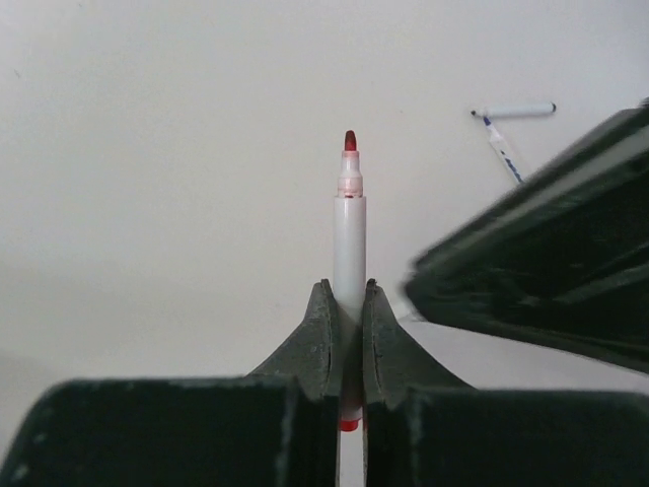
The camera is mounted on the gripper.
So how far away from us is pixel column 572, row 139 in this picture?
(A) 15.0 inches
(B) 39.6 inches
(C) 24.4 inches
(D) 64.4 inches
A
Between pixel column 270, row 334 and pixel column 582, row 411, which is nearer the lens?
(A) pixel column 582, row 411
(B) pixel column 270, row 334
A
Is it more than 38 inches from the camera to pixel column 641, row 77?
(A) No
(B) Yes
A
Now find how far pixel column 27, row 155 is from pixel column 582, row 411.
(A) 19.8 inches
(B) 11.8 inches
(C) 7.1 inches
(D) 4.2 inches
B
